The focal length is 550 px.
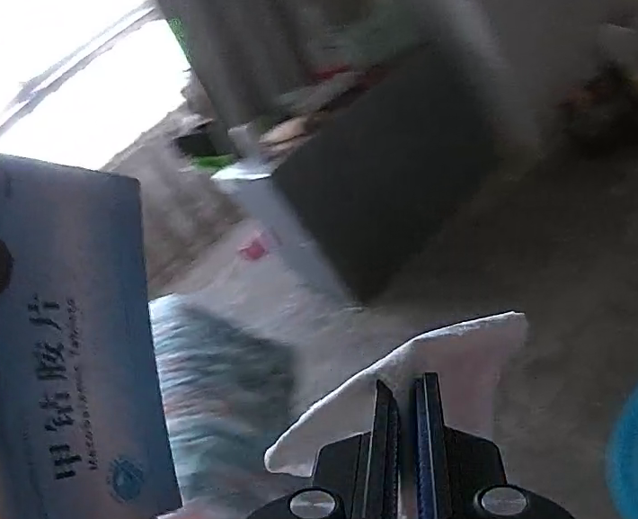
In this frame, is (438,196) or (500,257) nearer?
(500,257)

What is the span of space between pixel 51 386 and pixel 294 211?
111.6 centimetres

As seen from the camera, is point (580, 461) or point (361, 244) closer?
point (580, 461)

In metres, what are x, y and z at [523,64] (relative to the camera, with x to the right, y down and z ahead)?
(0.535, -0.528, 1.353)

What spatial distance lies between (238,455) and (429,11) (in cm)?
134.8

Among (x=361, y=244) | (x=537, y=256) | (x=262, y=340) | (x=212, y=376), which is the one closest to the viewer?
(x=212, y=376)

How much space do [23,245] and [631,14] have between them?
5.767 feet

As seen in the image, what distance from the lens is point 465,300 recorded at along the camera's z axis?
1.156 metres

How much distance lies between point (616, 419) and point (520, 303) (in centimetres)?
36.6

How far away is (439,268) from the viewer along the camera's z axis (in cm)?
130.6

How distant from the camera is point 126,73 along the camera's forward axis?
7.675 feet

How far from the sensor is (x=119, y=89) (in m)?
2.341

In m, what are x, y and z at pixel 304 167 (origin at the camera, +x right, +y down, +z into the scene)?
(-0.036, -0.208, 1.257)

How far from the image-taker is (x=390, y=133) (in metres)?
1.353

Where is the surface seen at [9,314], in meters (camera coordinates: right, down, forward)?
(-0.095, 0.016, 0.150)

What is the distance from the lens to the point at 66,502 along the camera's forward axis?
0.154 meters

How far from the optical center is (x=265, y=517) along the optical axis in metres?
0.076

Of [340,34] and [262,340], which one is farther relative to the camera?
[340,34]

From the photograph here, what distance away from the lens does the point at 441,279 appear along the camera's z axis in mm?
1270

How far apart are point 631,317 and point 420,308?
1.643ft

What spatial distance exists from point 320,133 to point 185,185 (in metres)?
1.418

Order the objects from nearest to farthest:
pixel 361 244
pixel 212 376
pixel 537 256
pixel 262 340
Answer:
pixel 212 376
pixel 262 340
pixel 537 256
pixel 361 244

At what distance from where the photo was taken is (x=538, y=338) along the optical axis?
0.936 m
